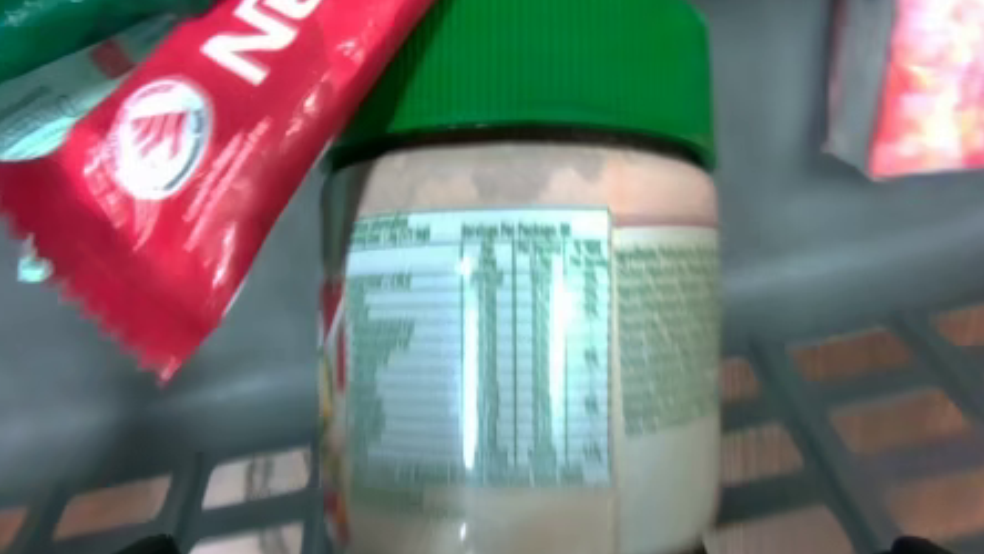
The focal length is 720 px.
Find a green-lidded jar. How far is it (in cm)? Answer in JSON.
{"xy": [519, 373], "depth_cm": 8.7}
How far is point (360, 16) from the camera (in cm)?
8.2
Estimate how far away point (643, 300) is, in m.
0.094
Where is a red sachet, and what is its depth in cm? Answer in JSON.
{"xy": [145, 207], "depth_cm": 7.8}
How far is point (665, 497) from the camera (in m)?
0.095
